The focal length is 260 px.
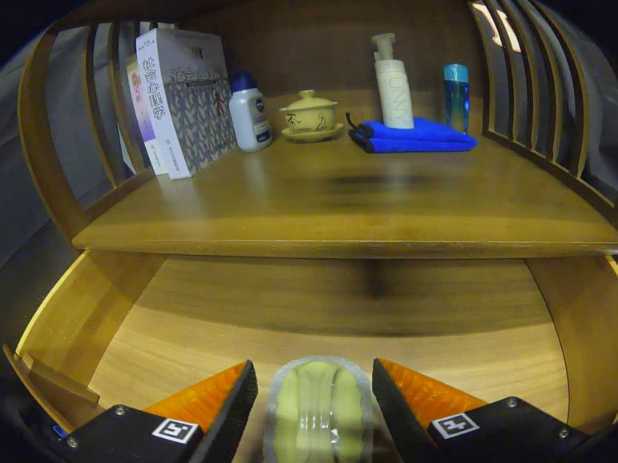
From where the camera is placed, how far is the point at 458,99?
0.894ft

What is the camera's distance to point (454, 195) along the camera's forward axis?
0.560ft

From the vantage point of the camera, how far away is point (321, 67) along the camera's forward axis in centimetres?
35.8

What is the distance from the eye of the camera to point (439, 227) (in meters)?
0.140

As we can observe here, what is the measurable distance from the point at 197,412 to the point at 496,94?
21.27 inches

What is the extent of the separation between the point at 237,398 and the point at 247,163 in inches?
10.78

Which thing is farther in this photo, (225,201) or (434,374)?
(225,201)

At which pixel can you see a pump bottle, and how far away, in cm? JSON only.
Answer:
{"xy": [392, 84], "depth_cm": 29.1}

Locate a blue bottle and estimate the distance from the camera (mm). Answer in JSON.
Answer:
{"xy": [455, 96], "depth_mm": 271}

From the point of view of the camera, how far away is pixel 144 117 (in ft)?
0.911

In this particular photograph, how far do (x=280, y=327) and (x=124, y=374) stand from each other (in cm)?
18.1

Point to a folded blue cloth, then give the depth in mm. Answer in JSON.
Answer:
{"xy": [414, 136], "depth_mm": 266}

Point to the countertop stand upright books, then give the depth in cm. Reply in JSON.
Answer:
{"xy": [182, 100], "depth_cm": 24.9}

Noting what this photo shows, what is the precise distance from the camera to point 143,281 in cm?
29.0

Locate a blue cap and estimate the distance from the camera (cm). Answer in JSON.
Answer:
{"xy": [244, 82], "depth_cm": 28.2}

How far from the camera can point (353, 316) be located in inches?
8.62

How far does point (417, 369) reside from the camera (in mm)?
162

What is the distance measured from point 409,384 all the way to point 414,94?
17.99 inches

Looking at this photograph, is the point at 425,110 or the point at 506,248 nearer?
the point at 506,248

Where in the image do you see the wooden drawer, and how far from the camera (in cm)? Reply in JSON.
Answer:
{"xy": [342, 308], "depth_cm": 22.9}

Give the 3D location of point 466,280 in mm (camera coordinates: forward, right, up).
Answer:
(231, 163, -54)

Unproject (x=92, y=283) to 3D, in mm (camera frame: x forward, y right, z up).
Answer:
(211, -240, -59)

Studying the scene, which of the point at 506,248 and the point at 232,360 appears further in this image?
the point at 232,360
